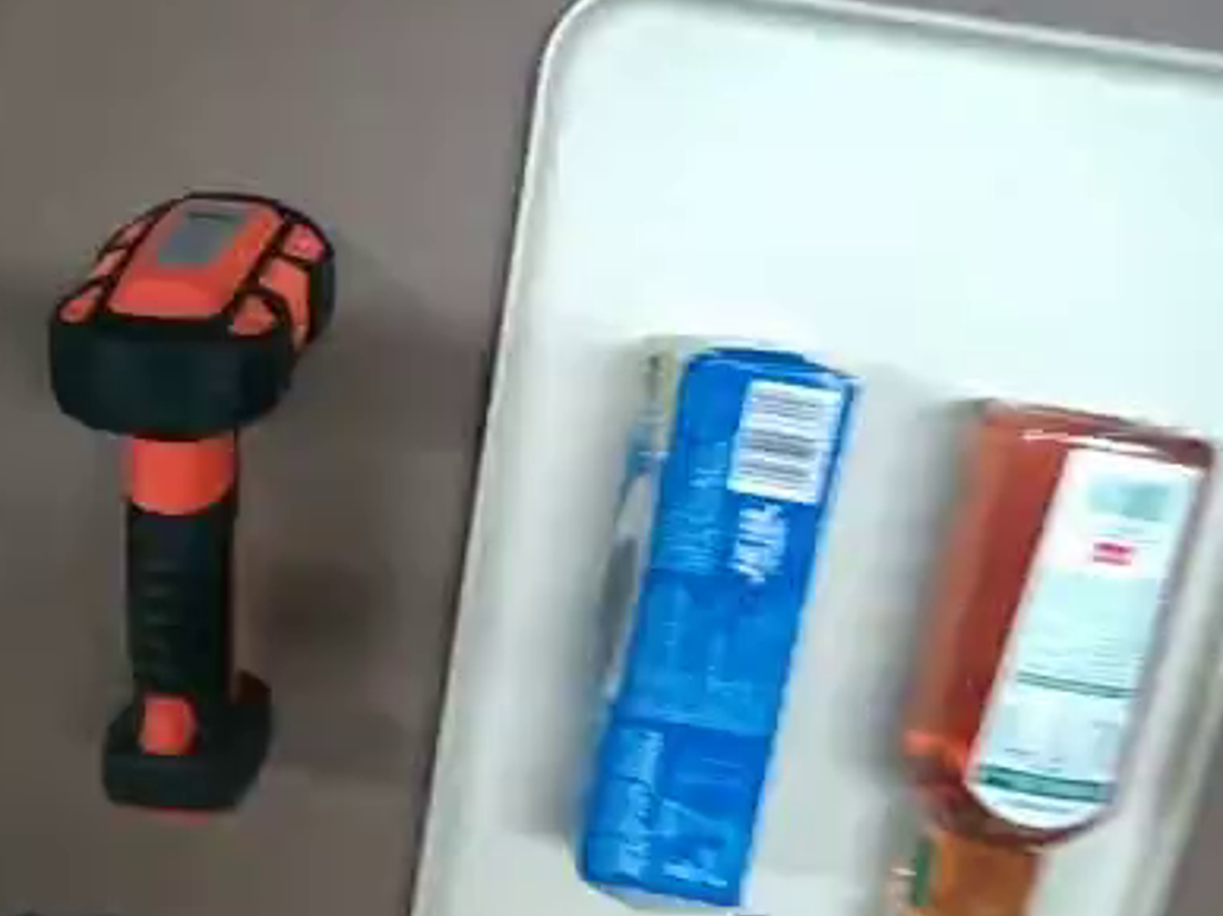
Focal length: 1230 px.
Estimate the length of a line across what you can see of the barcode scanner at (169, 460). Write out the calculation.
Real size: about 19.9 cm
Opposite edges: (121, 803), (208, 194)
Size in pixels = sqrt((208 - 121)^2 + (803 - 194)^2) = 615 px
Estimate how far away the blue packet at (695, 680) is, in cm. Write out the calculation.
Real size: about 17.6 cm
Opposite edges: (656, 893), (757, 350)
Size in pixels = sqrt((757 - 656)^2 + (893 - 350)^2) = 552 px
Depth = focal length * real size / size in pixels = 1230 * 17.6 / 552 = 39.2 cm
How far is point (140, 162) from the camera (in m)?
0.41
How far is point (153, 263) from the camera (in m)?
0.36
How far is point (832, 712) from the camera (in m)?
0.44
